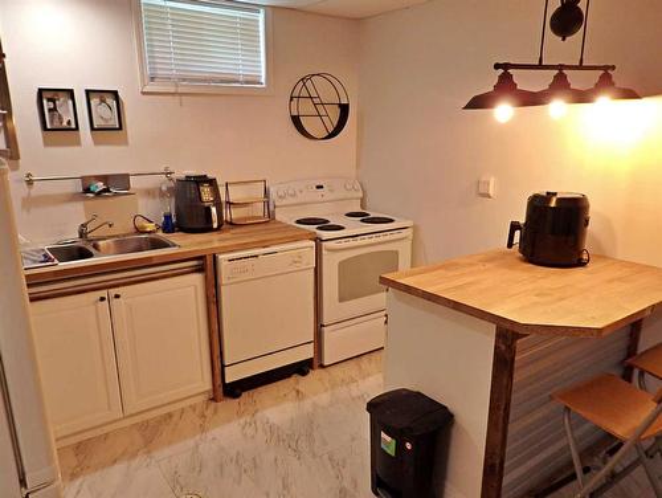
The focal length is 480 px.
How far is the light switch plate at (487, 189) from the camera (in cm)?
269.3
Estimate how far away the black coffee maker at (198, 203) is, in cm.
273.6
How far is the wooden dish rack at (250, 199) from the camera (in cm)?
314.6
